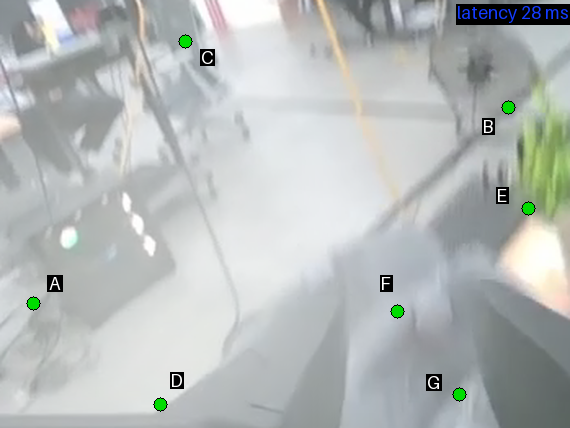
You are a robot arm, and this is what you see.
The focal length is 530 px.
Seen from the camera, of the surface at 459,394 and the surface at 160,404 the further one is the surface at 160,404.
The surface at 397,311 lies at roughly 0.20 m from the camera.
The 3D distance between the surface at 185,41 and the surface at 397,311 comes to 3.69 m.
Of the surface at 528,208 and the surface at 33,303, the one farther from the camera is the surface at 33,303.
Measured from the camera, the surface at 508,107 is 2.70 m away.
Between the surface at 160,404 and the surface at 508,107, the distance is 2.19 m.
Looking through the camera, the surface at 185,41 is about 3.62 m away.
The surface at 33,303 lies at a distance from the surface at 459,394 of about 2.63 m.
